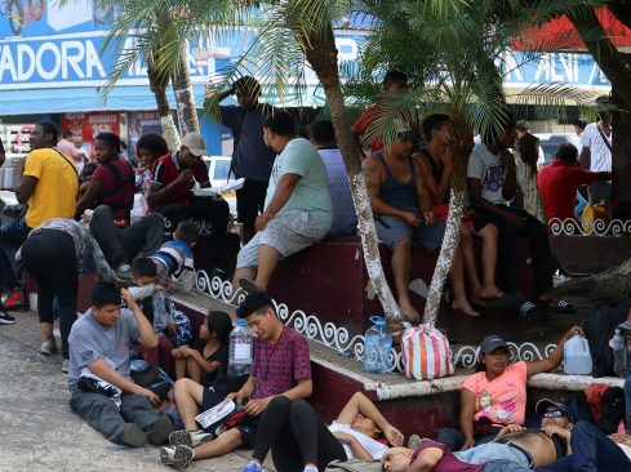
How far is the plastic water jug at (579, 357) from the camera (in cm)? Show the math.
Edge pixels: (577, 334), (577, 375)
Real size ≈ 28.5 cm
Size in pixels = 375 − 334 = 41 px
Focal length ≈ 1370 px
Depth = focal length × real size ÷ size in pixels = 1370 × 28.5 ÷ 41 = 952.3 cm
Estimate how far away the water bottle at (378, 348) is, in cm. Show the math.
Edge pixels: (378, 316), (377, 374)
Real size ≈ 39.6 cm
Size in pixels = √((378 − 377)² + (374 − 316)²) = 58 px
Depth = focal length × real size ÷ size in pixels = 1370 × 39.6 ÷ 58 = 935.4 cm
